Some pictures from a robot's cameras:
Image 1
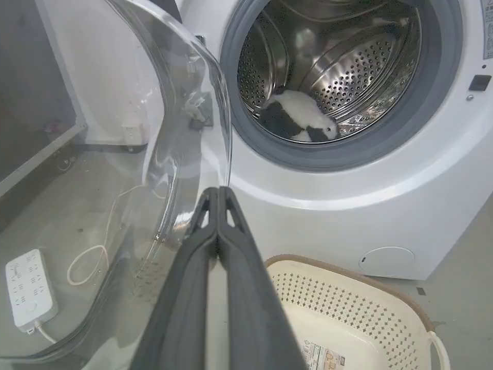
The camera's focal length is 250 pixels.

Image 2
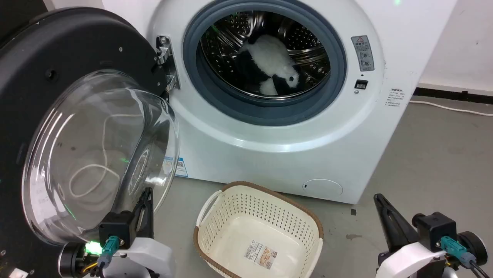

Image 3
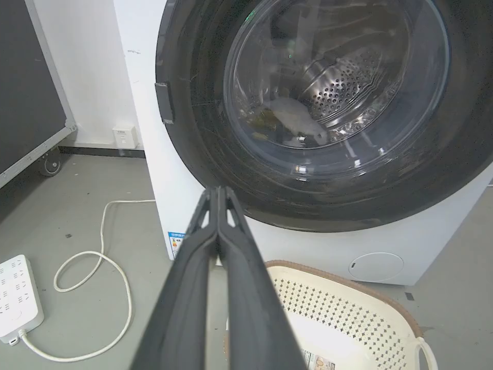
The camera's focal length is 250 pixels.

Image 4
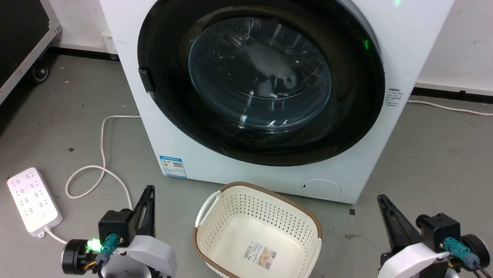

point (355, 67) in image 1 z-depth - 66.1 cm
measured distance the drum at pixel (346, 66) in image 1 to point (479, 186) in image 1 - 40.9 cm
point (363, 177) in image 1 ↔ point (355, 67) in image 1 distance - 34.2 cm
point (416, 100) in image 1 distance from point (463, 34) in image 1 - 10.0 cm
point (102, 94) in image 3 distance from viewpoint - 98.7 cm
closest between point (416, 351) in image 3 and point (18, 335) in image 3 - Point (416, 351) in image 3
